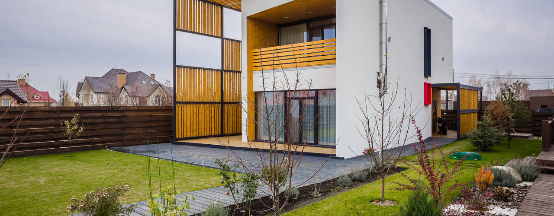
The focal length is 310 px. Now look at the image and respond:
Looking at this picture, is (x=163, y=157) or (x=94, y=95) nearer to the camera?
(x=163, y=157)

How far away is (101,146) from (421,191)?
11.4 meters

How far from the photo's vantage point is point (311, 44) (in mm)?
10266

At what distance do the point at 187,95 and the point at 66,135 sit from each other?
439 cm

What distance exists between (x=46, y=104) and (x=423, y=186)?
1949 centimetres

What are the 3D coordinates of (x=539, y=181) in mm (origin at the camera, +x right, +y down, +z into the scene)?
(4714, 1325, 5637)

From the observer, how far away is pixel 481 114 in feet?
52.3

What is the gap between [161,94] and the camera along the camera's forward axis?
32250 mm

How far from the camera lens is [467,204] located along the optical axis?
400 cm

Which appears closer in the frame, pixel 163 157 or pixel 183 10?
pixel 163 157

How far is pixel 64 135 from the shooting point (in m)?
10.6

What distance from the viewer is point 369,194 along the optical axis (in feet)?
16.8

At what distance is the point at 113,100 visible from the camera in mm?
22594

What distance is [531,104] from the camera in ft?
80.7

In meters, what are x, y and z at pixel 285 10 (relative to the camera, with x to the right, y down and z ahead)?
(0.32, -3.48, 11.18)

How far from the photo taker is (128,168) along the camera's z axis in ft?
25.1

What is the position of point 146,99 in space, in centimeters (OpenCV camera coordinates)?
(-1145, -74, 2753)

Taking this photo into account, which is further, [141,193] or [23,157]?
[23,157]

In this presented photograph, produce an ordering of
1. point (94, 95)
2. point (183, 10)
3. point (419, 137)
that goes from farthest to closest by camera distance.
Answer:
point (94, 95)
point (183, 10)
point (419, 137)

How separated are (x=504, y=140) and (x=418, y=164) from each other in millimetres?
7778

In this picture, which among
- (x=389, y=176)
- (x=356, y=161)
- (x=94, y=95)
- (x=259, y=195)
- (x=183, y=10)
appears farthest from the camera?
(x=94, y=95)

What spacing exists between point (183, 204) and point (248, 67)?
925cm

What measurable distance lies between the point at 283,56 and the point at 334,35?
226cm
